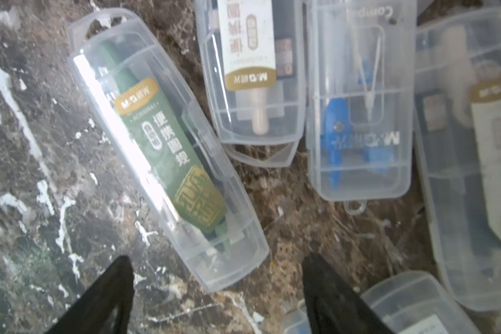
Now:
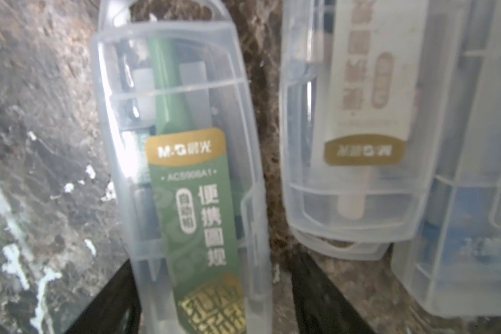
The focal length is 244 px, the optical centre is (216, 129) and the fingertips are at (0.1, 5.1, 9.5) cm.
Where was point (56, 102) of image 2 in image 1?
[68, 76]
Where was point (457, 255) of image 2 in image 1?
[333, 150]
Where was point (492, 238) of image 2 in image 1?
[354, 134]
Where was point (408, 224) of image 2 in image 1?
[295, 128]
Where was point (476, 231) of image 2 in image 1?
[342, 130]
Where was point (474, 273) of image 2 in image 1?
[349, 163]
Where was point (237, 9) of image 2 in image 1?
[174, 5]
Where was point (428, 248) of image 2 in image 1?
[315, 148]
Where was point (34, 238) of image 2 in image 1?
[57, 174]
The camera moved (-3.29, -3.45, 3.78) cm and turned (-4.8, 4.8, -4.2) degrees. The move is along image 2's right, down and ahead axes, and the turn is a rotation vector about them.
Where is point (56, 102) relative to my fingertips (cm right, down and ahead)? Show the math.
In image 1: (68, 76)
Lens distortion: small
Without the rotation = (68, 76) rotated by (4.8, -4.8, 4.2) degrees = (40, 38)
Parallax in y = 38 - 102 = -64 px
Pixels from centre = 38 - 129 = -91 px
Depth = (focal length · move down - pixels from centre · move ahead) / parallax = (244 · (-3.45) - (-91) · 3.78) / (-64) = (-841.8 - (-343.98)) / (-64) = -497.82 / (-64) = 7.8 cm
Right of the camera = (x - centre x) · depth / focal length = (56 - 216) · 7.8 / 244 = -5.1 cm
Down from the camera = (y - centre y) · depth / focal length = (102 - 129) · 7.8 / 244 = -0.9 cm
From the fingertips = (right, down, depth) - fingertips = (-5.1, -0.9, 7.8) - (0.1, 5.1, 9.5) = (-5.2, -6.0, -1.7) cm
Between the fingers? no
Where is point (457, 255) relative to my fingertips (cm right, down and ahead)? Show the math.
In image 1: (333, 150)
Lens distortion: small
Without the rotation = (333, 150) rotated by (4.8, -4.8, 4.2) degrees = (307, 137)
Parallax in x = 307 - 457 = -150 px
Pixels from centre = 307 - 216 = 91 px
Depth = (focal length · move right - pixels from centre · move ahead) / parallax = (244 · (-3.29) - 91 · 3.78) / (-150) = (-802.76 - 343.98) / (-150) = -1146.74 / (-150) = 7.6 cm
Right of the camera ≈ 7.5 cm
Down from the camera ≈ 3.7 cm
From the fingertips = (right, down, depth) - fingertips = (7.5, 3.7, 7.6) - (0.1, 5.1, 9.5) = (7.4, -1.4, -1.9) cm
Between the fingers? no
